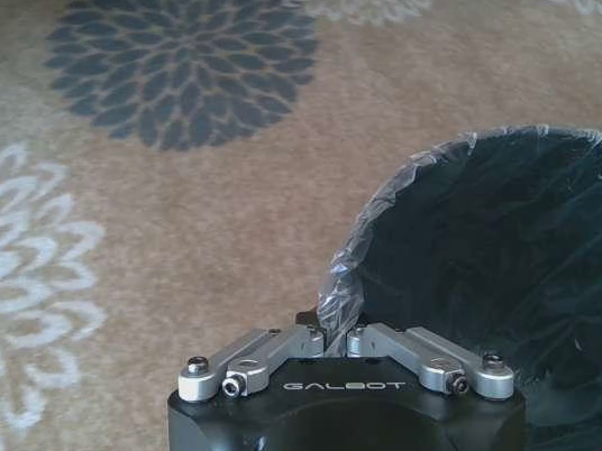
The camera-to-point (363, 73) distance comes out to 0.63 meters.
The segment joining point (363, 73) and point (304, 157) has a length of 0.17 meters.
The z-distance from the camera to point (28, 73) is 0.58 meters.
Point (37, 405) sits 0.42 meters from the camera.
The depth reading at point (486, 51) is 0.68 meters.
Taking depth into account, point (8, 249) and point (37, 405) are 0.17 meters apart.
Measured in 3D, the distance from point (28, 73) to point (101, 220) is 0.25 meters.
